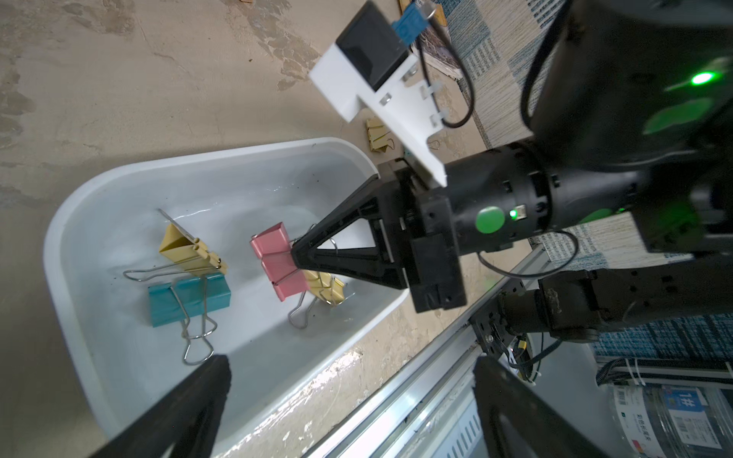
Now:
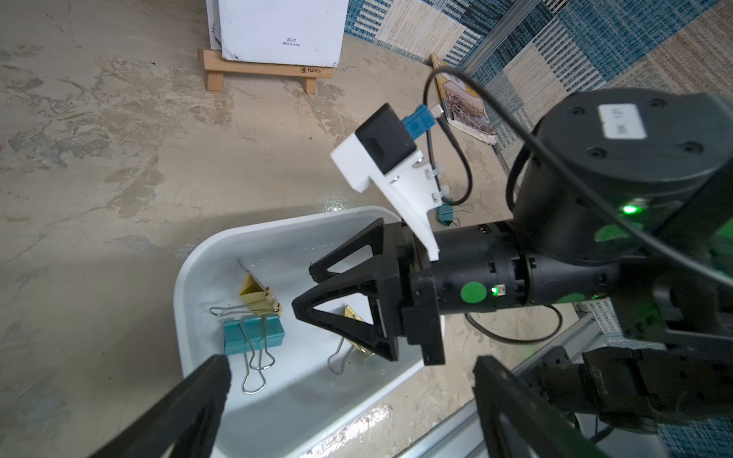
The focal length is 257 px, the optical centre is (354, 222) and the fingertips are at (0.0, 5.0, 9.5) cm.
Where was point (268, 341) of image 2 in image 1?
[208, 303]
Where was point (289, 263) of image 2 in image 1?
[231, 212]
